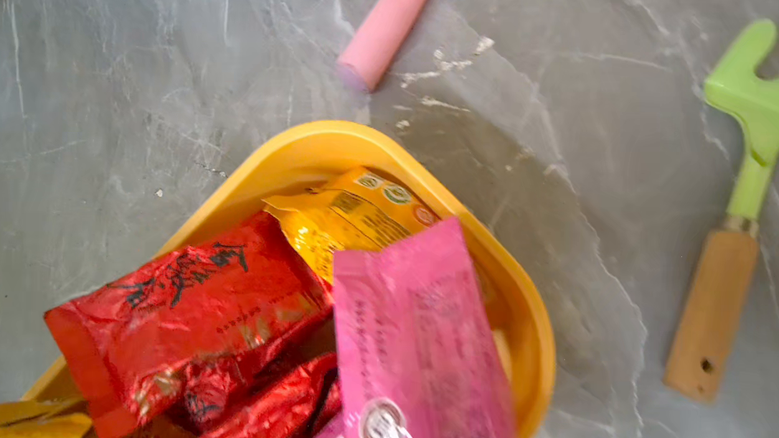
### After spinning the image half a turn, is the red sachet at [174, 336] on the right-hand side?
Yes

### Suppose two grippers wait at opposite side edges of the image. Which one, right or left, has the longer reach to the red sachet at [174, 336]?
Right

